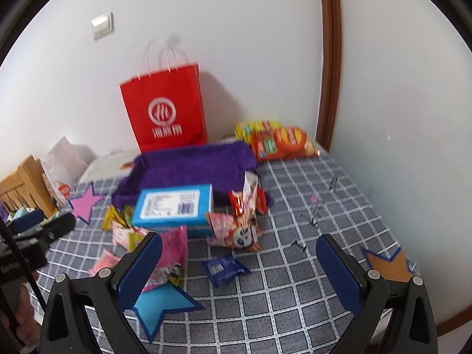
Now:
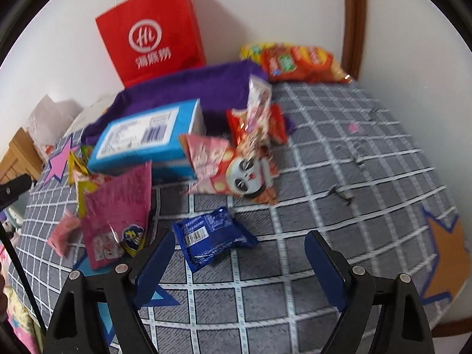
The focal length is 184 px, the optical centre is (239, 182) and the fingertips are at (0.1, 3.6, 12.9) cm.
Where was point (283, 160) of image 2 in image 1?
[264, 225]
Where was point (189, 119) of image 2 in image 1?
[207, 199]
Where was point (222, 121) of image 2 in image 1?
[225, 198]
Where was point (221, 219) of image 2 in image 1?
[229, 260]
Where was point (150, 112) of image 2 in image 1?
[177, 189]
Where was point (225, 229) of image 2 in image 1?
[232, 265]
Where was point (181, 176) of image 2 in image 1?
[201, 234]
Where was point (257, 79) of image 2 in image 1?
[249, 173]
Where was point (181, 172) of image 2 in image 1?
[203, 232]
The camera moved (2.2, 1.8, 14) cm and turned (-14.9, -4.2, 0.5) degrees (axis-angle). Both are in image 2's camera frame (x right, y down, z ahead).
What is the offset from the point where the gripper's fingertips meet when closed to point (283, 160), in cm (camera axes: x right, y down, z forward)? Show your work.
Same point in image 1: (264, 225)
Lens distortion: too large to triangulate
Depth by eye ≈ 21.5 cm
Right of the camera = (x - centre x) · depth / focal length = (283 - 239) · 21.5 / 184 = 5.1 cm
Down from the camera = (y - centre y) · depth / focal length = (160 - 182) · 21.5 / 184 = -2.6 cm
From the fingertips = (right, down, depth) - fingertips = (5.1, -2.6, 21.5) - (0.1, 3.6, 12.9) = (5.0, -6.2, 8.6) cm
Between the fingers? no
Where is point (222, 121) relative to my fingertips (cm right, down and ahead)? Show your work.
Same point in image 1: (225, 198)
Lens distortion: too large to triangulate
Depth by eye ≈ 24.4 cm
Right of the camera ≈ -2.4 cm
Down from the camera ≈ -8.4 cm
From the fingertips = (right, down, depth) - fingertips = (-2.4, -8.4, 24.4) - (0.1, 3.6, 12.9) = (-2.5, -12.0, 11.5) cm
Between the fingers? no
